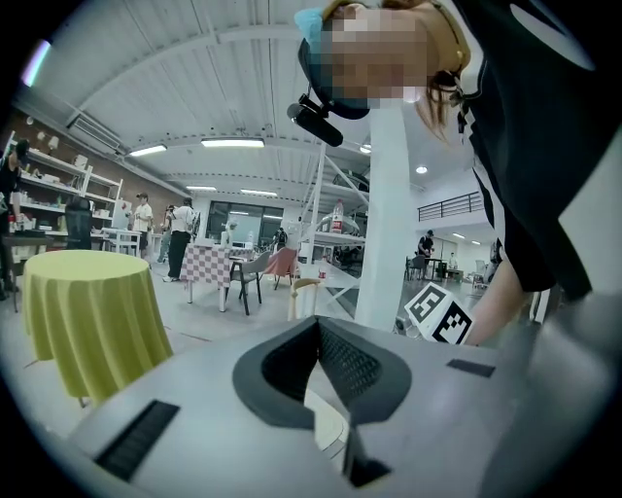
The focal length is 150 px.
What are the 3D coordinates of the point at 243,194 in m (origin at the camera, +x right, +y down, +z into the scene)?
(-2.401, -1.798, 4.607)

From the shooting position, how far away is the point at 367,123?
181.8 centimetres

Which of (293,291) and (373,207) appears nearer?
(293,291)

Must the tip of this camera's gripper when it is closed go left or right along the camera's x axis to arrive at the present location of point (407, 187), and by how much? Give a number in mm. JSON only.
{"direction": "right", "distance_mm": 738}

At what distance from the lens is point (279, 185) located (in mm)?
4325

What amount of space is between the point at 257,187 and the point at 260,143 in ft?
8.132

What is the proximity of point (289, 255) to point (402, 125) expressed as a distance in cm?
262.8

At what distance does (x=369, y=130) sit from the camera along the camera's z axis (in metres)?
1.979

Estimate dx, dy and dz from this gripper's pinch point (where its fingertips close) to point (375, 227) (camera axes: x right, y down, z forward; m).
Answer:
(0.470, -0.200, 0.957)

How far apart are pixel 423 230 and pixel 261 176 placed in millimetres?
7188

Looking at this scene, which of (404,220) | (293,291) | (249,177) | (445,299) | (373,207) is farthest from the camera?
(249,177)

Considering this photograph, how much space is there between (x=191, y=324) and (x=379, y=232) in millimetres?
1896

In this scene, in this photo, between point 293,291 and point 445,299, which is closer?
point 445,299

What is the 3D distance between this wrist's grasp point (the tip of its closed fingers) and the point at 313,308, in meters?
1.006

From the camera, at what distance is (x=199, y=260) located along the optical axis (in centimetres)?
148.7

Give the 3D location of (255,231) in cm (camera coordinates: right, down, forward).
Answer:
(-197.0, -48.4, 475.3)

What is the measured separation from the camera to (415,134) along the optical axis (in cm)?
371.3

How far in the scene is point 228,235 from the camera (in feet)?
5.323

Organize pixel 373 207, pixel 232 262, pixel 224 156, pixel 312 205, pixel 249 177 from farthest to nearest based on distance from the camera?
pixel 249 177
pixel 224 156
pixel 312 205
pixel 232 262
pixel 373 207

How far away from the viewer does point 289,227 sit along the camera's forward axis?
4618mm

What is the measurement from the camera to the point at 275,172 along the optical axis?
12.416 ft

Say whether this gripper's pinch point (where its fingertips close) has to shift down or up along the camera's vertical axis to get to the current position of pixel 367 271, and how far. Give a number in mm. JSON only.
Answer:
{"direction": "down", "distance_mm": 148}

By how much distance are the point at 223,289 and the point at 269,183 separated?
3.716 metres

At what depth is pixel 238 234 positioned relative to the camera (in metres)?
4.681

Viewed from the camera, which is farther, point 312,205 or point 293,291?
point 312,205

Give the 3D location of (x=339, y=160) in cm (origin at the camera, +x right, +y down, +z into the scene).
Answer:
(29.1, -94.0, 146.8)

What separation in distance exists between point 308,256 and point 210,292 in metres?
1.940
